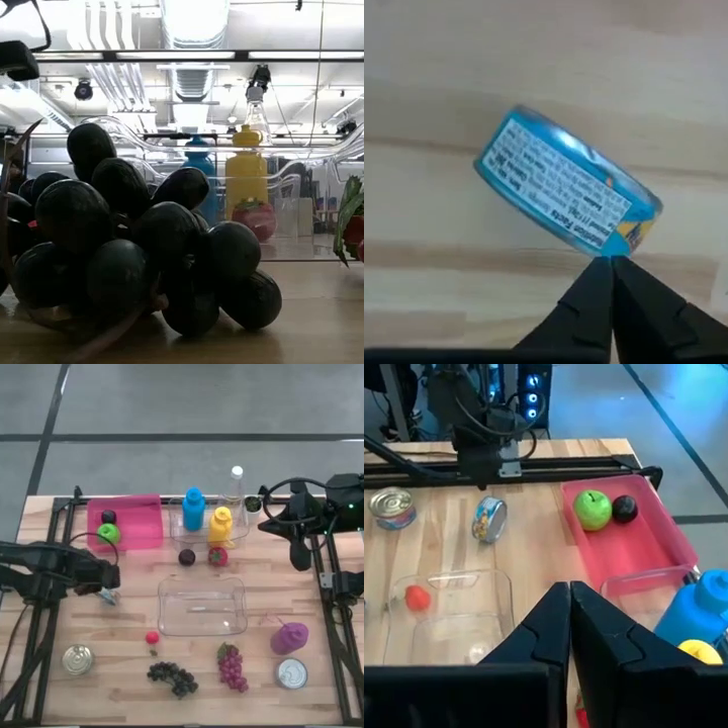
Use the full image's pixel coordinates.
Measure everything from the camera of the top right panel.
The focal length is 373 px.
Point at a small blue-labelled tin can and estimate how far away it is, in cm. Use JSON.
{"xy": [568, 190], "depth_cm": 13.4}
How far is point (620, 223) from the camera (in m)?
0.14
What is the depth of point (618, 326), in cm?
9.0
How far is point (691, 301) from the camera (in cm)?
26.2
